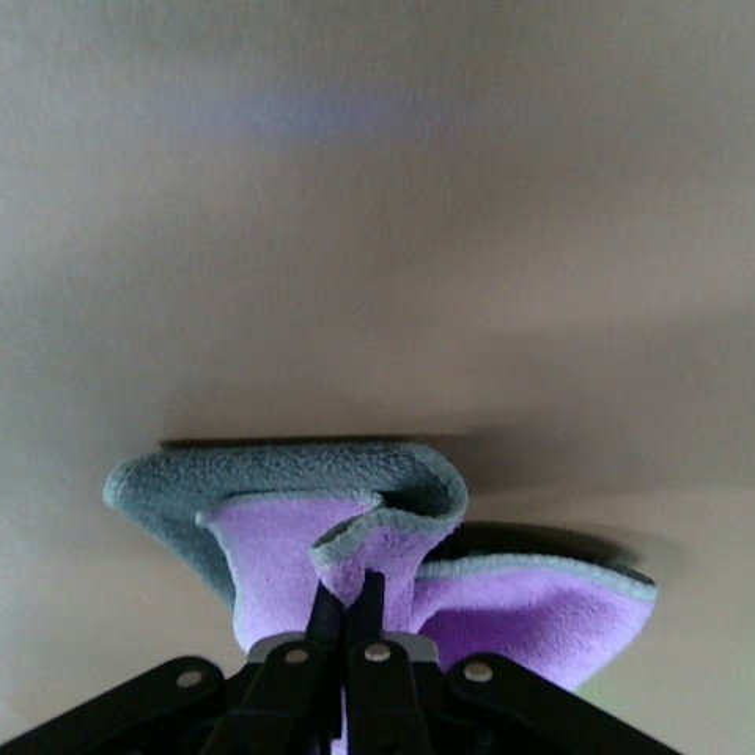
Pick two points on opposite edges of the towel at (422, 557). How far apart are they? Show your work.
Physical span ≈ 15.7 cm
Endpoints: (134, 521), (655, 587)
Apparent span = √((655 − 134)² + (587 − 521)²) = 525 px
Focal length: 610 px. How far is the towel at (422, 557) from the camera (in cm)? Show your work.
Distance = focal length × physical span / apparent span = 610 × 15.7 / 525 = 18.2 cm
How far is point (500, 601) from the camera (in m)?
0.184
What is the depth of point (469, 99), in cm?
10.1
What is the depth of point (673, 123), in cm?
9.8
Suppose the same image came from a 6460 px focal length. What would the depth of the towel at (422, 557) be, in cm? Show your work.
Distance = focal length × physical span / apparent span = 6460 × 15.7 / 525 = 193.2 cm
